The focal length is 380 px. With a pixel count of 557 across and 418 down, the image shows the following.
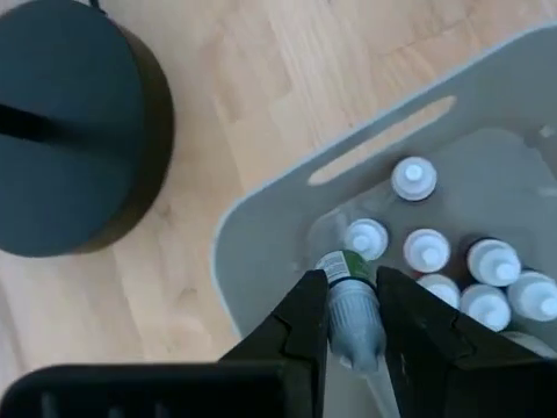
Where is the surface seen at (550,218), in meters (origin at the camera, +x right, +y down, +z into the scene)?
(0.119, 0.004, 0.153)

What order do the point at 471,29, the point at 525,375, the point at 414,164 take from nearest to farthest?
1. the point at 525,375
2. the point at 414,164
3. the point at 471,29

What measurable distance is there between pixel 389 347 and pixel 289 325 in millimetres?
30

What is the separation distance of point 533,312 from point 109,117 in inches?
8.45

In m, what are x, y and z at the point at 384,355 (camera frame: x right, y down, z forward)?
(0.026, 0.036, 0.089)

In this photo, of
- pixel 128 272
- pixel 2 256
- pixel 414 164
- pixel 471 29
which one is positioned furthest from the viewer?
pixel 2 256

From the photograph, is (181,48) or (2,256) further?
(2,256)

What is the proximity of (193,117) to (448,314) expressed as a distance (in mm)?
182

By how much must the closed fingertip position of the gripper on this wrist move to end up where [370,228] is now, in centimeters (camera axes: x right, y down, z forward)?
(1.7, -1.2, 4.1)

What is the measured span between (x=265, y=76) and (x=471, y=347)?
0.580ft

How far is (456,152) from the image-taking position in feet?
0.545

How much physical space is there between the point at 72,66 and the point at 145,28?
0.154 ft

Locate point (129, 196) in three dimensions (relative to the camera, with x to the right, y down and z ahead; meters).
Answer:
(-0.078, -0.006, 0.206)

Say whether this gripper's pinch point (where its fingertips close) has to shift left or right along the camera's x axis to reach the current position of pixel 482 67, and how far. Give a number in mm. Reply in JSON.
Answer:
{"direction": "right", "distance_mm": 38}

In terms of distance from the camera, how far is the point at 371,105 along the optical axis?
0.599ft

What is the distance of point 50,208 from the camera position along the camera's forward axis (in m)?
0.218

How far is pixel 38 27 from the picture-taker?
0.731 ft

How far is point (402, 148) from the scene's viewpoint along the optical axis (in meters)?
0.148

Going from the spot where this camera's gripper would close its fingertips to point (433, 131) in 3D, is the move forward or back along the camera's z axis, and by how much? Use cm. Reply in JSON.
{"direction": "forward", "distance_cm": 3.7}

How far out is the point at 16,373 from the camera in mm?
259

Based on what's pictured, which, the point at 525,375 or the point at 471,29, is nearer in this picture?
the point at 525,375

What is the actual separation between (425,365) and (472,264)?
89mm

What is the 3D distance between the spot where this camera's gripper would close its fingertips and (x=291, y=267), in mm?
64

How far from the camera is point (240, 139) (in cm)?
20.7

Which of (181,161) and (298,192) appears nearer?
(298,192)

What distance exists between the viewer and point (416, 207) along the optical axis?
172mm

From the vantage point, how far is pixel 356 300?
0.090 meters
